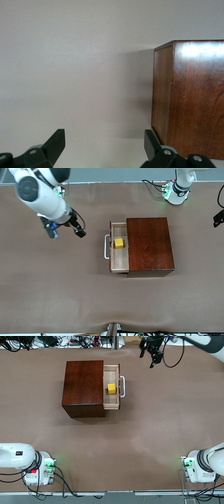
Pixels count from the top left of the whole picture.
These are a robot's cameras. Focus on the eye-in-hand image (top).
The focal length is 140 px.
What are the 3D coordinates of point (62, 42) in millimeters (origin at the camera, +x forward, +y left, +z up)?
(581, 216, 185)

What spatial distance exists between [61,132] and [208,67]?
0.391 metres

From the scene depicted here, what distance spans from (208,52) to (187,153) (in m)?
0.294

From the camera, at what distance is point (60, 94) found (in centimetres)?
61.7

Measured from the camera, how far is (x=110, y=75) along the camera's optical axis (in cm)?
59.1

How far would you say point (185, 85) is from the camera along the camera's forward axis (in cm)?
37.0

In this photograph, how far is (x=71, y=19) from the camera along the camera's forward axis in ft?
1.851

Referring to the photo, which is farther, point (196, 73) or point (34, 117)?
point (34, 117)

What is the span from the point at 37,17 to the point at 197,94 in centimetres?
66.6

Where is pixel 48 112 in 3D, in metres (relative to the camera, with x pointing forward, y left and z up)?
(0.634, 0.305, -0.127)

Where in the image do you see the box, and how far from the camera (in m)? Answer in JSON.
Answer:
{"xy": [196, 98], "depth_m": 0.374}

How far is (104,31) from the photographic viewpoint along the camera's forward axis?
1.850 ft

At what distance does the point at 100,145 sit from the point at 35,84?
1.358ft

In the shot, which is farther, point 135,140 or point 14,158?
point 135,140

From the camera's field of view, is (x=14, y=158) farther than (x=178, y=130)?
No

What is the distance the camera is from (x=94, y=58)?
0.584 meters

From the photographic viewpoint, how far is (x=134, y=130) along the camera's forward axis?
2.044 feet

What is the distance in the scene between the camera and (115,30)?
0.561 meters
